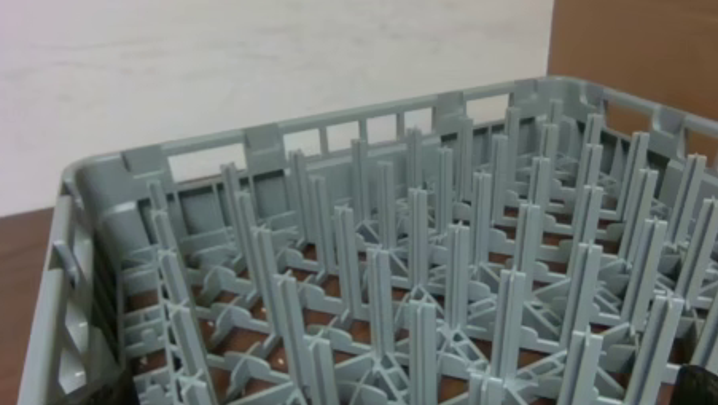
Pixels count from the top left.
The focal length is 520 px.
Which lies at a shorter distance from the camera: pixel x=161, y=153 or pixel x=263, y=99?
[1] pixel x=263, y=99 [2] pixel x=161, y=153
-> 2
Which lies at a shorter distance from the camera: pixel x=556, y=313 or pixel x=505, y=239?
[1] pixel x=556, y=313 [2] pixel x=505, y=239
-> 1
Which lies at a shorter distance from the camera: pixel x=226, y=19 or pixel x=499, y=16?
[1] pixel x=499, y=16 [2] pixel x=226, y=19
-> 2
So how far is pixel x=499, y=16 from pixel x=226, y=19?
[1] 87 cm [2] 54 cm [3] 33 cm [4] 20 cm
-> 3
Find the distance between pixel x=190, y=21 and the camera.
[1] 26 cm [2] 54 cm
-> 2
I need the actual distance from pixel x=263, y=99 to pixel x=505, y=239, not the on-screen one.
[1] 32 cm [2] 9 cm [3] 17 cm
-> 1
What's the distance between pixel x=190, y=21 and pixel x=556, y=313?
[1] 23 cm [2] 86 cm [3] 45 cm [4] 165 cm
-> 3
